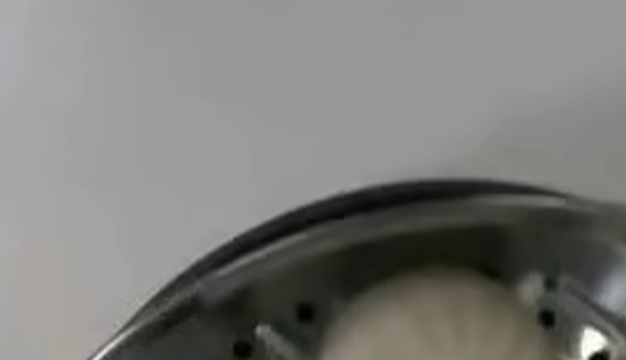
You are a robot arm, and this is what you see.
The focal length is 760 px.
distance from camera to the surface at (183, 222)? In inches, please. 15.5 inches
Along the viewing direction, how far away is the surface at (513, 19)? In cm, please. 39.2 centimetres
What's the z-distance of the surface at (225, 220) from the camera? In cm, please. 39.1 centimetres
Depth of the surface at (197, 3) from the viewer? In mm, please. 392 millimetres
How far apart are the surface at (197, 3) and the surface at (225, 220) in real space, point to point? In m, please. 0.107 metres
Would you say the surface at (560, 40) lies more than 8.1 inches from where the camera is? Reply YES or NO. YES
